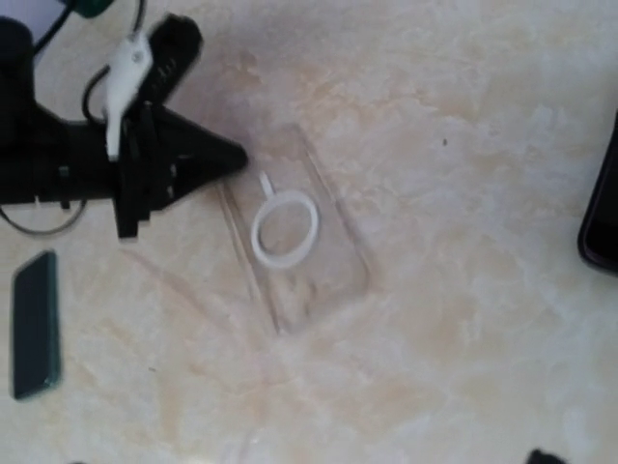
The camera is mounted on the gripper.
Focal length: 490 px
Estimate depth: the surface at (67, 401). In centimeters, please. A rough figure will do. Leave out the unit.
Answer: 41
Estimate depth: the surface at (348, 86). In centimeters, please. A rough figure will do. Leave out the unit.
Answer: 37
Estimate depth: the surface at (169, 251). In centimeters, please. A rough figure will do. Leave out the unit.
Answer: 40
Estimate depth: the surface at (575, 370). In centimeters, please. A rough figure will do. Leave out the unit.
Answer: 23
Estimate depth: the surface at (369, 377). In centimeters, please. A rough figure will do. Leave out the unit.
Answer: 29
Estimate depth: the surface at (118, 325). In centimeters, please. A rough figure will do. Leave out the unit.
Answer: 40
